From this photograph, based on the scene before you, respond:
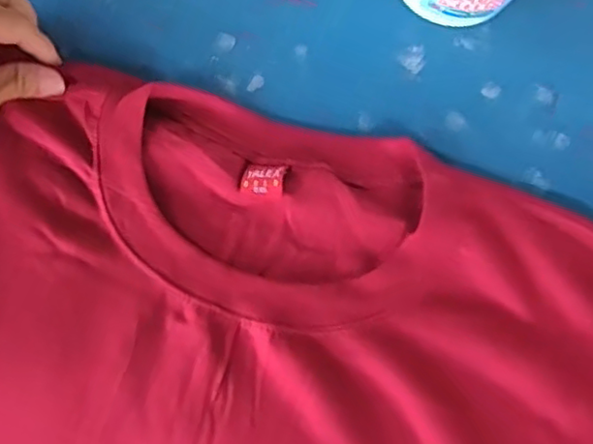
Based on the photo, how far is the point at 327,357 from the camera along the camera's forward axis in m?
0.354

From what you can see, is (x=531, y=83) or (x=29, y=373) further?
(x=531, y=83)

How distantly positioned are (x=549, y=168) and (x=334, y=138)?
0.425ft

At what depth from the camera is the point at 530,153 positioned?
0.412m

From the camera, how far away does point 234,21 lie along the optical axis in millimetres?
402

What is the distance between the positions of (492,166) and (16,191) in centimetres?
27.9

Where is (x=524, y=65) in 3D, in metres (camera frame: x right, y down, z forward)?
(0.138, -0.098, 0.425)

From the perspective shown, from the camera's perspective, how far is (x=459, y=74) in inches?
16.46

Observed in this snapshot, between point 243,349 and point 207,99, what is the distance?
146mm

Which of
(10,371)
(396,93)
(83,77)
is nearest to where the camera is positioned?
(10,371)

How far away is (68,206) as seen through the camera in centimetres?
35.4

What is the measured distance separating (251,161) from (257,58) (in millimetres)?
71

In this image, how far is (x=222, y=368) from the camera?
0.347 m

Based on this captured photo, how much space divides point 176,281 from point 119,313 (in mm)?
36

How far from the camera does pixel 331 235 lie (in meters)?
0.374

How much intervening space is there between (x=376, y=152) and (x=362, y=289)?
0.269 ft

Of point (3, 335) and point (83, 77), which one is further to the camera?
point (83, 77)

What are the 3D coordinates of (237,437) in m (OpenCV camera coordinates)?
(-0.032, 0.113, 0.341)

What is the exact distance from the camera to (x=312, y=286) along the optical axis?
1.197 feet

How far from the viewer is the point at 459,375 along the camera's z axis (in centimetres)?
36.4

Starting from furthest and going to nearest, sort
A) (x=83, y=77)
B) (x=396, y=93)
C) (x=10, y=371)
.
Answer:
(x=396, y=93)
(x=83, y=77)
(x=10, y=371)

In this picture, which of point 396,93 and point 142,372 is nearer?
point 142,372

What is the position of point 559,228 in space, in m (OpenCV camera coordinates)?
(0.147, 0.003, 0.399)
